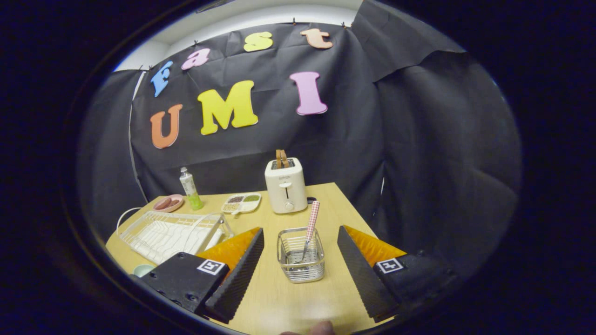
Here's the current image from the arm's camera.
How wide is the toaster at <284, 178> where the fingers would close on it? That'd be about 11.9cm.
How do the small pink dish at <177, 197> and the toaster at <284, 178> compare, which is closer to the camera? That's the toaster.
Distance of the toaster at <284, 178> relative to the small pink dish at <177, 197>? Around 72.5cm.
